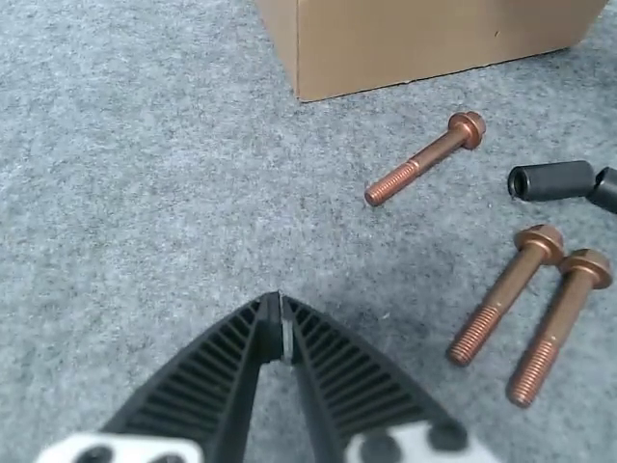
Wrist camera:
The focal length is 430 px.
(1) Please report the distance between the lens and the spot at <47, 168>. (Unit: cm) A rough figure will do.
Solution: 22 cm
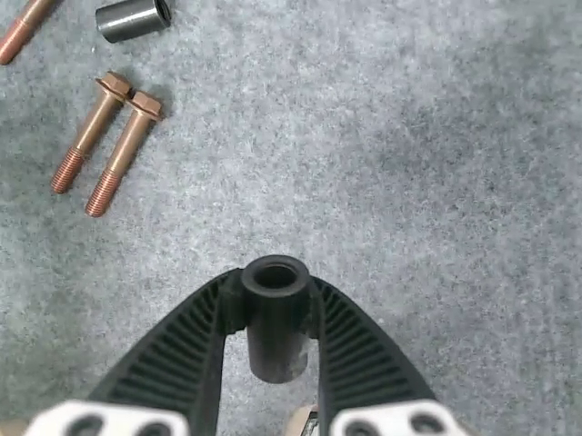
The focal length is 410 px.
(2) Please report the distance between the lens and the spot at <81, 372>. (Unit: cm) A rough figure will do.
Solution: 24 cm
